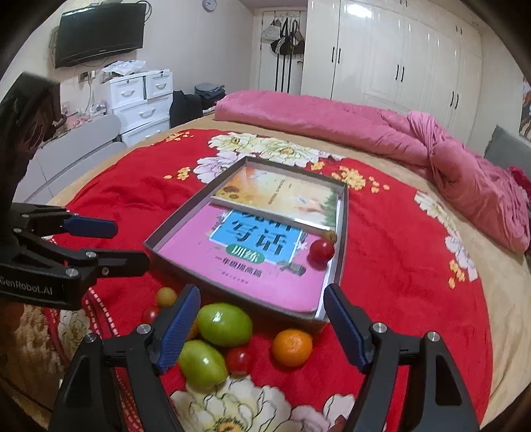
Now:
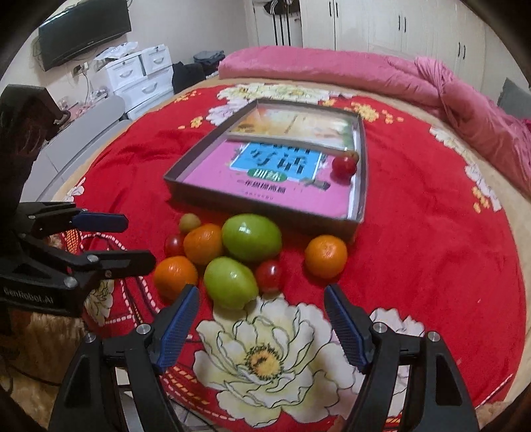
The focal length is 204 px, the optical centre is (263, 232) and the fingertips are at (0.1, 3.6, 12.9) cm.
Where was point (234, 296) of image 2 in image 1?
[205, 379]
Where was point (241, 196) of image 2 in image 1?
[217, 283]
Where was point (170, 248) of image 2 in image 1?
[147, 319]
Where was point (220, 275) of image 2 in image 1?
[193, 359]
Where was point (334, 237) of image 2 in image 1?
[301, 331]
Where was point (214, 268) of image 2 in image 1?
[188, 352]
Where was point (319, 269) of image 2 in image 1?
[284, 360]
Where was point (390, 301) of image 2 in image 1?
[348, 387]
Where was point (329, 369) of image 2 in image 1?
out of view
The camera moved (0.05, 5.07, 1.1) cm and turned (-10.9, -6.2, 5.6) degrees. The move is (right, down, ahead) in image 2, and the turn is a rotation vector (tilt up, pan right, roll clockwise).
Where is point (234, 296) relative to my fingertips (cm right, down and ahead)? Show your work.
Match in image 1: (205, 379)
Lens distortion: too large to triangulate
Estimated depth ≈ 14.8 cm
Right of the camera ≈ -2.2 cm
Down from the camera ≈ 4.9 cm
From the fingertips = (right, down, depth) - fingertips = (-2.2, 4.9, 14.8) - (0.1, 3.6, 12.9) = (-2.3, 1.3, 1.9) cm
Is that point where the fingertips would close? no
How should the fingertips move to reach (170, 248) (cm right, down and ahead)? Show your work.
Match in image 1: (147, 319)
Lens distortion: too large to triangulate
Estimated depth ≈ 18.9 cm
Right of the camera ≈ -9.3 cm
Down from the camera ≈ 1.6 cm
From the fingertips = (right, down, depth) - fingertips = (-9.3, 1.6, 18.9) - (0.1, 3.6, 12.9) = (-9.4, -2.0, 6.0) cm
Is that point where the fingertips would close? no
